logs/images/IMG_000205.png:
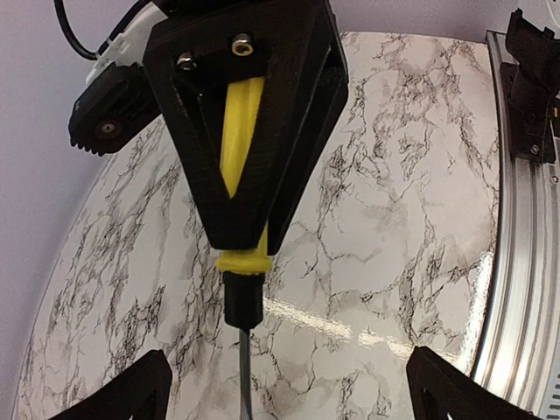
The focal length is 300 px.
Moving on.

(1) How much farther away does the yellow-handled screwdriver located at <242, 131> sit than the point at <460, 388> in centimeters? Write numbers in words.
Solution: three centimetres
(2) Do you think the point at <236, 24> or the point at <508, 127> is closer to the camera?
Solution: the point at <236, 24>
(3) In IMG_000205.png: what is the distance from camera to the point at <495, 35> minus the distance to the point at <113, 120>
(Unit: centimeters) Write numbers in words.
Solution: twenty-seven centimetres
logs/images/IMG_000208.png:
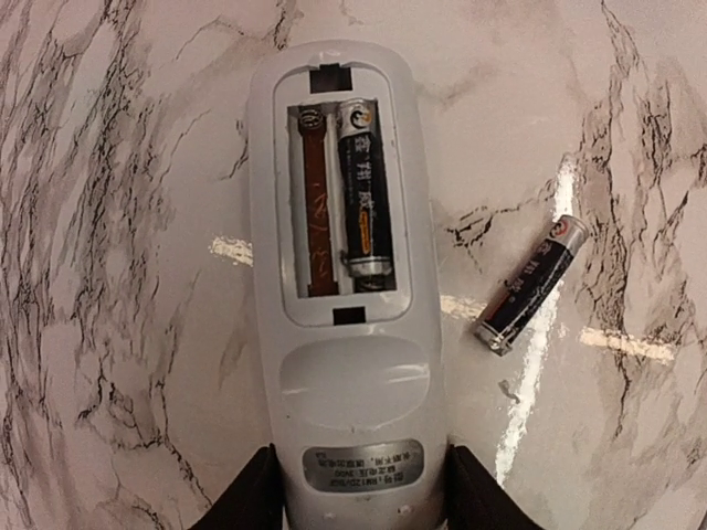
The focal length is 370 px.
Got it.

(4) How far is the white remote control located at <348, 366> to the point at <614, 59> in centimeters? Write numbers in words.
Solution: fourteen centimetres
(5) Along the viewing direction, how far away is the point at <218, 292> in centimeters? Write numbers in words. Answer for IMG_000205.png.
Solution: thirty-five centimetres
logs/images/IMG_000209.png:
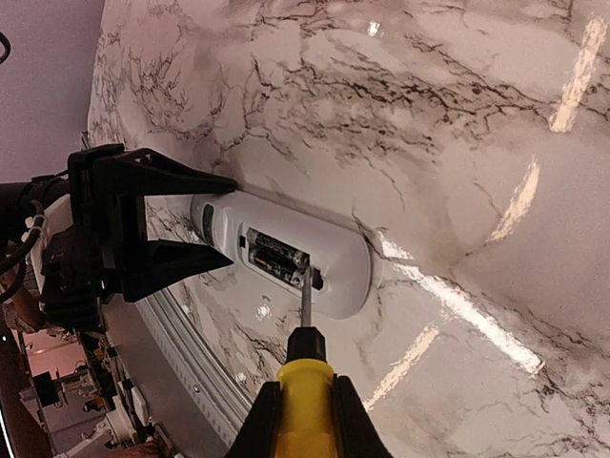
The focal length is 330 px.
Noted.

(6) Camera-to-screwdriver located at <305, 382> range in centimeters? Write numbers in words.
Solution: nine centimetres
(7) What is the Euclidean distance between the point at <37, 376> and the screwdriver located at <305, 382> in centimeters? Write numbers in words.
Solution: three hundred eighty-five centimetres
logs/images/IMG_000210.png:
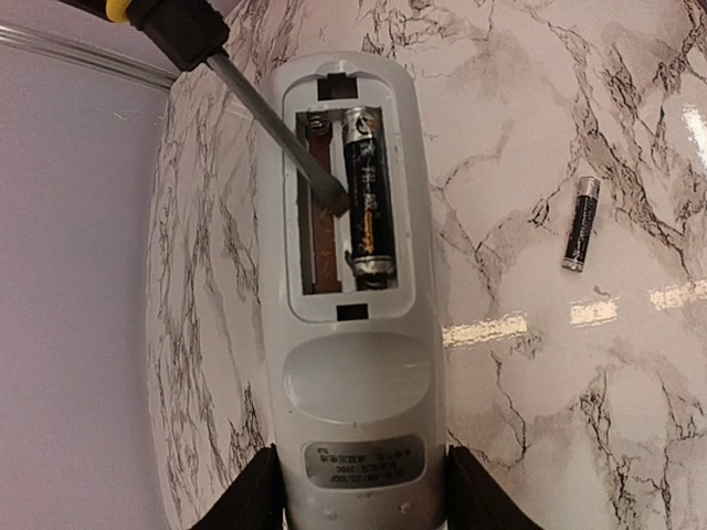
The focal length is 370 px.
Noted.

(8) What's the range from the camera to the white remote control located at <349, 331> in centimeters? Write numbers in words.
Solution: eight centimetres
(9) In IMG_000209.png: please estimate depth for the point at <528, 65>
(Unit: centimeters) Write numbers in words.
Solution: nine centimetres
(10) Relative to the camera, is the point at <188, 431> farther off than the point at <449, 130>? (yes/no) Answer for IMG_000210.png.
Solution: yes
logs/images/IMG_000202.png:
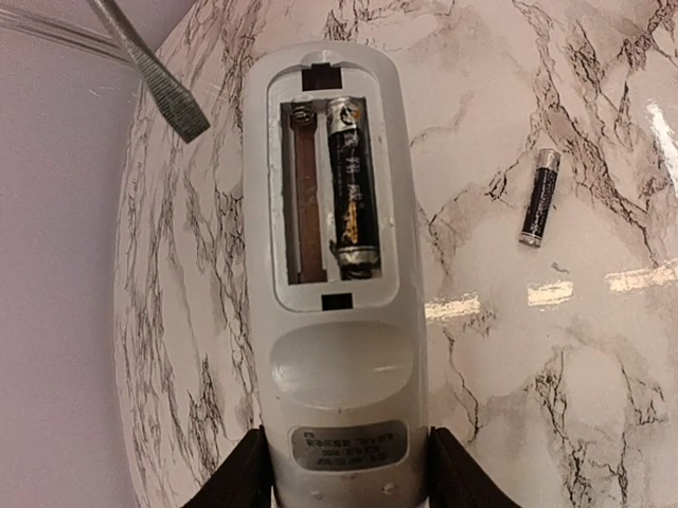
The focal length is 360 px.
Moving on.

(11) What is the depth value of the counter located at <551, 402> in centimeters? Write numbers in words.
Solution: thirteen centimetres
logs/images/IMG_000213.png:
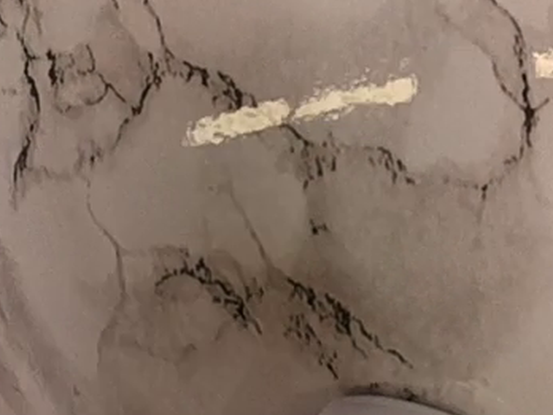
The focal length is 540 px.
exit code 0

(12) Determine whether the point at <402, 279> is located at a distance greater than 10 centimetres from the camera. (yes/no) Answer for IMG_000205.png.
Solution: yes
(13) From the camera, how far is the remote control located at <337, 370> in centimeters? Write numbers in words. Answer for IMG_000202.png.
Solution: eight centimetres
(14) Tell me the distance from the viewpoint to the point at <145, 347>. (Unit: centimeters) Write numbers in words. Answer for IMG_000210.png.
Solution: fifty-four centimetres
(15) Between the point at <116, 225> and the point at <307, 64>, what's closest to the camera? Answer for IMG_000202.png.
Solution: the point at <307, 64>
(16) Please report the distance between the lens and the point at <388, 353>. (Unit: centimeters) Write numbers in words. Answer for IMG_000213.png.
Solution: nine centimetres
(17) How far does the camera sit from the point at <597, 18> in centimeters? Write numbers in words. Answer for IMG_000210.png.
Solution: fourteen centimetres
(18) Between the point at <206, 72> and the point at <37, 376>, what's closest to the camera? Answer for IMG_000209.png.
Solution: the point at <206, 72>
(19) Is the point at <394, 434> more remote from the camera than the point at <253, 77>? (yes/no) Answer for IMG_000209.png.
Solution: no
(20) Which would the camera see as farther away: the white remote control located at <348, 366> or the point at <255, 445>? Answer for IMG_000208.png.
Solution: the point at <255, 445>
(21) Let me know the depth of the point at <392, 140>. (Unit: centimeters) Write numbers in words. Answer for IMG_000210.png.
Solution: nine centimetres
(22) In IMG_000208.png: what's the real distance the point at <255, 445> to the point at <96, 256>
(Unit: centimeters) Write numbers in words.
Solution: nine centimetres
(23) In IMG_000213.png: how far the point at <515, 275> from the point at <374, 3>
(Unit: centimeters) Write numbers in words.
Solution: five centimetres
